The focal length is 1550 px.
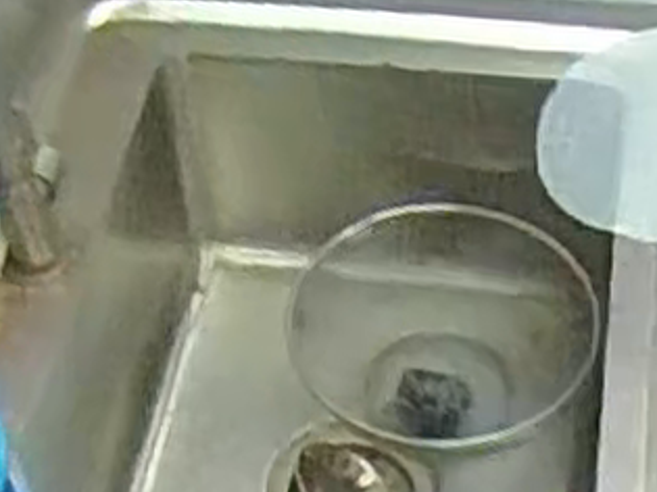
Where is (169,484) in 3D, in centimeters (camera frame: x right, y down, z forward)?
(-11.1, 16.6, 107.4)

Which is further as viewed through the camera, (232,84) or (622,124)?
(232,84)

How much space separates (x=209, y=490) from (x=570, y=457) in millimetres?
252

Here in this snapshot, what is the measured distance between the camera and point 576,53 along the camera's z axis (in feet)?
3.429

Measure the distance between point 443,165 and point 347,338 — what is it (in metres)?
0.147

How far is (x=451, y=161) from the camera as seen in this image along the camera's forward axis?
1.141 m

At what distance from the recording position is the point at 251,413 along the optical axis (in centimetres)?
110.9

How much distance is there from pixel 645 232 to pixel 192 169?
1.296 ft

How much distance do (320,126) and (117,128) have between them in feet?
0.505

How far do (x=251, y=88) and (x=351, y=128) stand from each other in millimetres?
79

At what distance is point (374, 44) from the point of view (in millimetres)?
1072

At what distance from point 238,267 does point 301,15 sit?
0.668 ft

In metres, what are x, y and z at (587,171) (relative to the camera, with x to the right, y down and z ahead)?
(0.159, -0.045, 0.956)

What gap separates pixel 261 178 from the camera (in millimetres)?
1193

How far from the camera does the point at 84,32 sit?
1.117 metres

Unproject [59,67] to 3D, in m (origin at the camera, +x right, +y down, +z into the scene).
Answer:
(-0.193, -0.128, 1.129)

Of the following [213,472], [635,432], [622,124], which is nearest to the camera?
[635,432]

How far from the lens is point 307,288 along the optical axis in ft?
3.805

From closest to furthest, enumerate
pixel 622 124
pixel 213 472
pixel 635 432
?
pixel 635 432 → pixel 622 124 → pixel 213 472

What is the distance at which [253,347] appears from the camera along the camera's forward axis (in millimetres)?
1131

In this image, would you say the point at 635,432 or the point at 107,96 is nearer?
the point at 635,432

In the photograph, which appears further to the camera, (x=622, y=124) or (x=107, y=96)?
(x=107, y=96)

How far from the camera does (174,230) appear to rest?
1.246 metres
